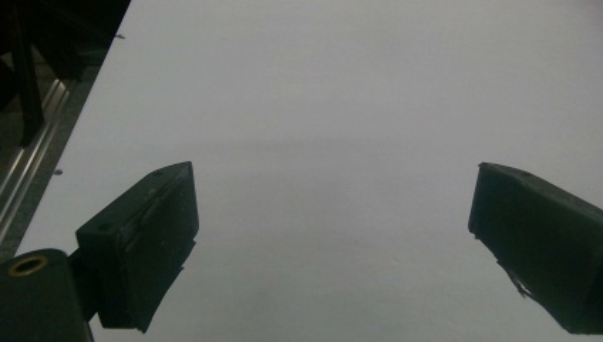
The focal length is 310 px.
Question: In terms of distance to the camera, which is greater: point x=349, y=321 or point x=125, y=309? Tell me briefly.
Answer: Point x=349, y=321 lies farther out.

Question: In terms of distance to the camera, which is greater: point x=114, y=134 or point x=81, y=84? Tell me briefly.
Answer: Point x=81, y=84 lies farther out.

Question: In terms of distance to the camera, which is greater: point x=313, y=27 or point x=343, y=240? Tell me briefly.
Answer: Point x=313, y=27 lies farther out.

